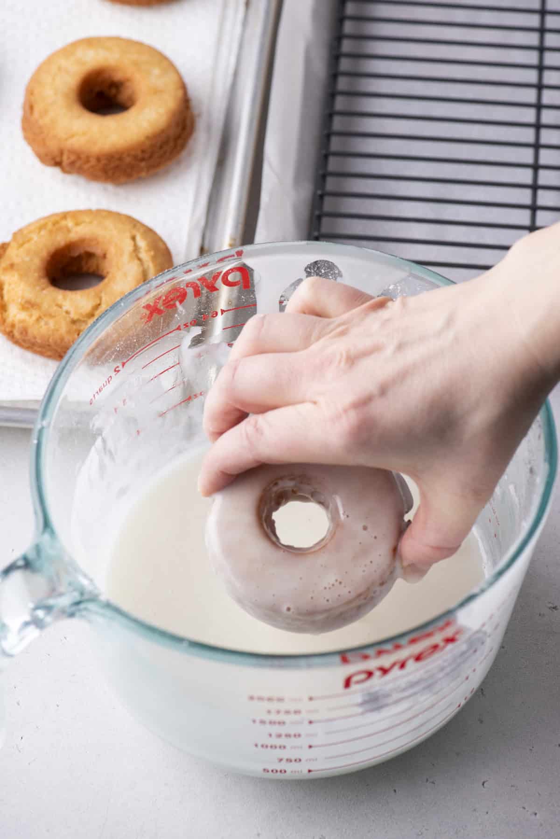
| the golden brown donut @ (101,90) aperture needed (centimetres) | 7.2 |
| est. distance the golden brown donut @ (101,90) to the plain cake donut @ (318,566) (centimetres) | 38.9 |
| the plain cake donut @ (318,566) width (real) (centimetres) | 6.4 |
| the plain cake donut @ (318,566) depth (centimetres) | 47.5 |
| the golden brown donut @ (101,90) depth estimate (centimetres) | 77.5 |
